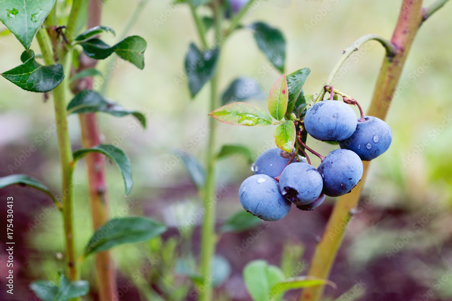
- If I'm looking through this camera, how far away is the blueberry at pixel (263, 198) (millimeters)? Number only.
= 123
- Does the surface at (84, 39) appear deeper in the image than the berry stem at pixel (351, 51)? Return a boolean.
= true
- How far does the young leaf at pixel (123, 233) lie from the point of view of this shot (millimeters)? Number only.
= 183
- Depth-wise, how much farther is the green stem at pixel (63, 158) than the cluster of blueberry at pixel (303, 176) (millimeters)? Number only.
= 45
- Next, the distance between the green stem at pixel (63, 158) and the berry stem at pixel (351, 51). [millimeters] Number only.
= 107
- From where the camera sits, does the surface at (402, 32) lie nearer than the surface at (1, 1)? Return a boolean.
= false
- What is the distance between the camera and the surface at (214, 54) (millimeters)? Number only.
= 216
